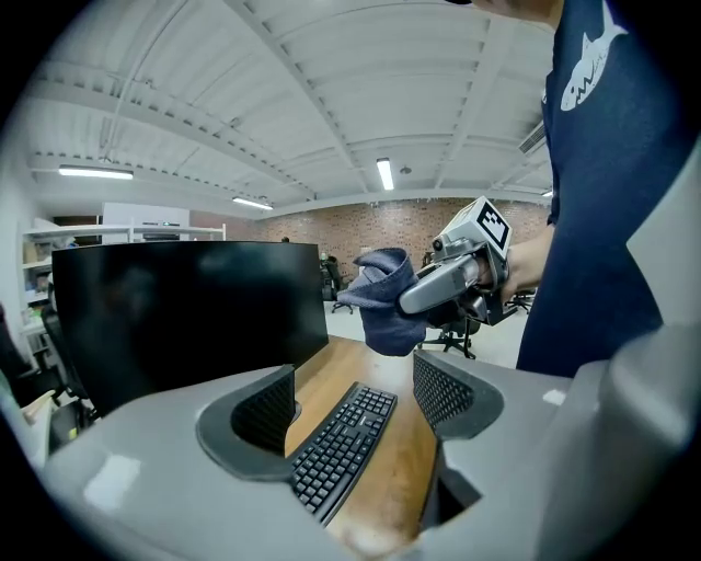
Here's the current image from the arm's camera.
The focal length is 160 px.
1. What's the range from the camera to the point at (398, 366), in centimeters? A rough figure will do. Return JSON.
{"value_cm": 55}
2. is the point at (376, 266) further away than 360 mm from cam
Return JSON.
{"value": false}
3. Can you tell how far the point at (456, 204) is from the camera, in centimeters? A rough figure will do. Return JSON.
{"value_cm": 342}
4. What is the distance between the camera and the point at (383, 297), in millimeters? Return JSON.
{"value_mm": 165}
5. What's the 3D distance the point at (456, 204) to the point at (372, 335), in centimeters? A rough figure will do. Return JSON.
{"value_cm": 446}
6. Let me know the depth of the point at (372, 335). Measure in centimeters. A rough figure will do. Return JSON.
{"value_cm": 19}
